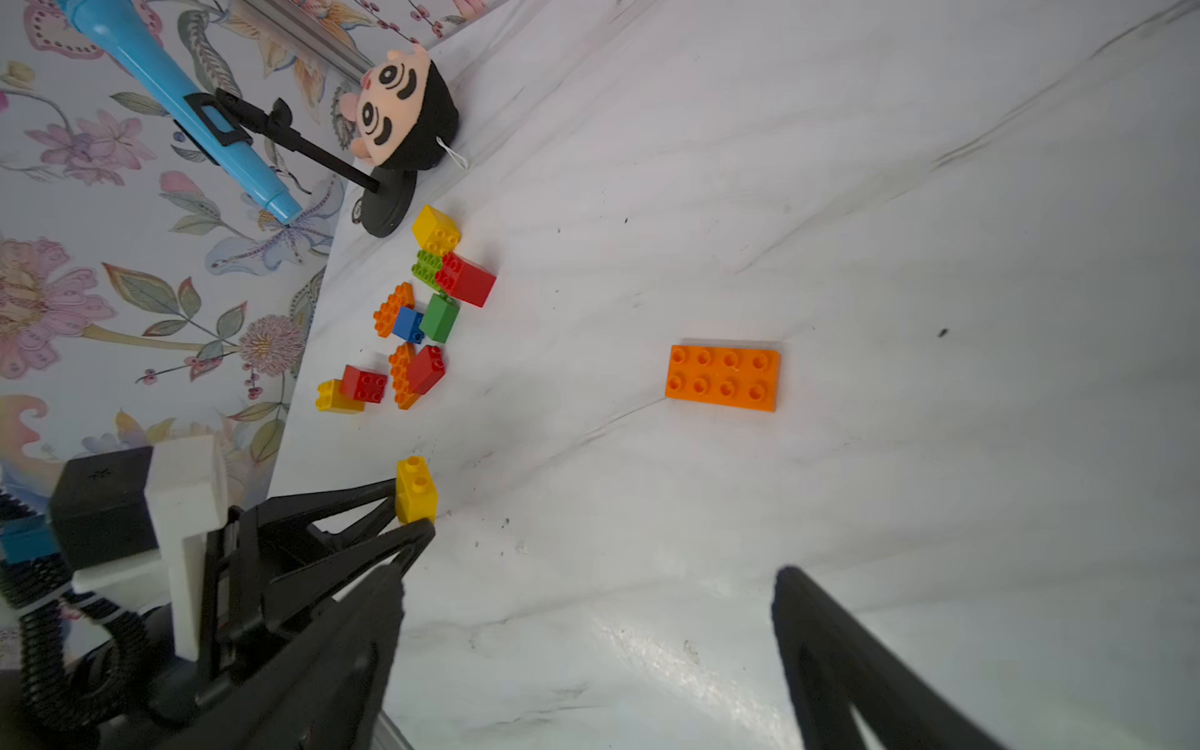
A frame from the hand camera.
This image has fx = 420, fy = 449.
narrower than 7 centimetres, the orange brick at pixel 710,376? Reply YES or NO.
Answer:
YES
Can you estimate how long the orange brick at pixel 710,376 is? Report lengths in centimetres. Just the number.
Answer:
6.3
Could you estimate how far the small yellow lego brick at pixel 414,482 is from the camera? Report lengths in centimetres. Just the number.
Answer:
23.5
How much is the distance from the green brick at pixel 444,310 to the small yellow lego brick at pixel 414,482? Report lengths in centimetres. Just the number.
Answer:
21.6
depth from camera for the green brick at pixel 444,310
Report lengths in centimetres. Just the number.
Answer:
41.6
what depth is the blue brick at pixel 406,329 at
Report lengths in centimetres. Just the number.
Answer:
44.8
